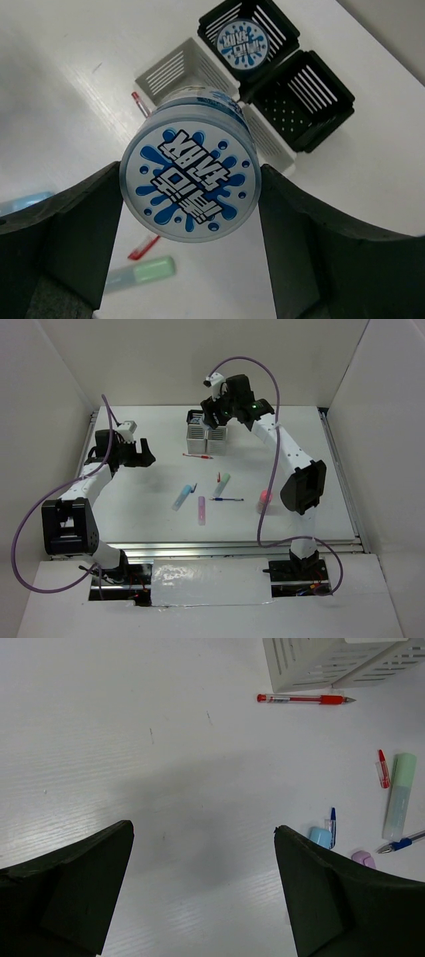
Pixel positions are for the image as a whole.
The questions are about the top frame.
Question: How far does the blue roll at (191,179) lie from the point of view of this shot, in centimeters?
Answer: 13.2 cm

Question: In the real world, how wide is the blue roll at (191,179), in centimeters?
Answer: 6.2 cm

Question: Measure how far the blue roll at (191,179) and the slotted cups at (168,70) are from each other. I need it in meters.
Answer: 0.229 m

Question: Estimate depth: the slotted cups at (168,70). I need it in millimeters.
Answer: 341 mm

